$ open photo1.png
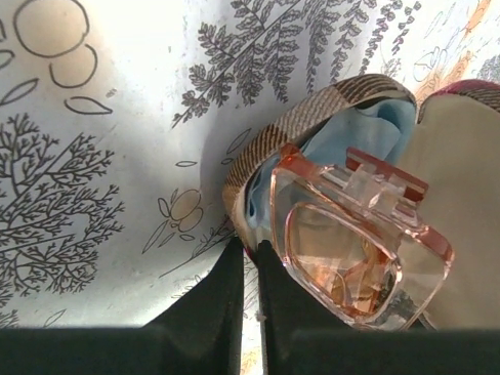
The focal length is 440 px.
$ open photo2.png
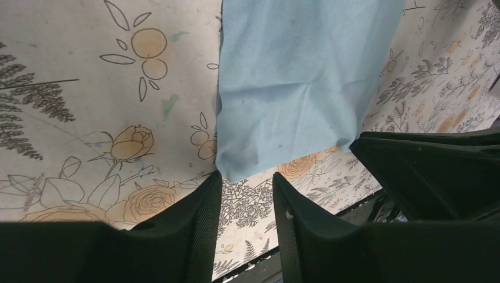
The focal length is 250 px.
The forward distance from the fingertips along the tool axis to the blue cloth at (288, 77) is 3.7 centimeters.
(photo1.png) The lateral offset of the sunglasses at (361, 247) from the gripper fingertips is 3.0 centimeters right.
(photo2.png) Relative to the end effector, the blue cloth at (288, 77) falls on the right.
